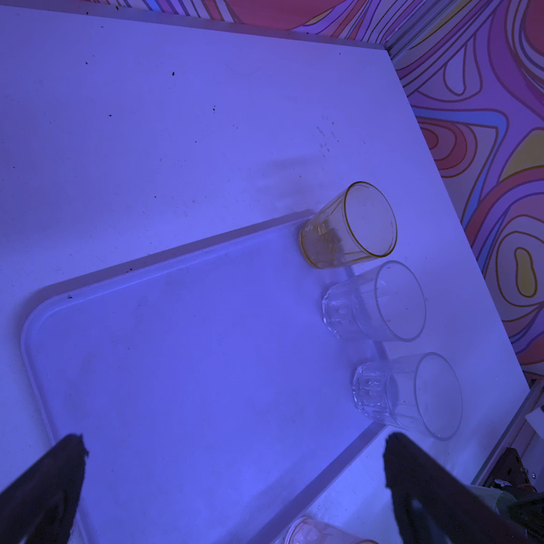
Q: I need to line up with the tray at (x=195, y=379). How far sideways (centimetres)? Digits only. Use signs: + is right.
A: -3.4
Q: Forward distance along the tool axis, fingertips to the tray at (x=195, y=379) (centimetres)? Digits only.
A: 17.0
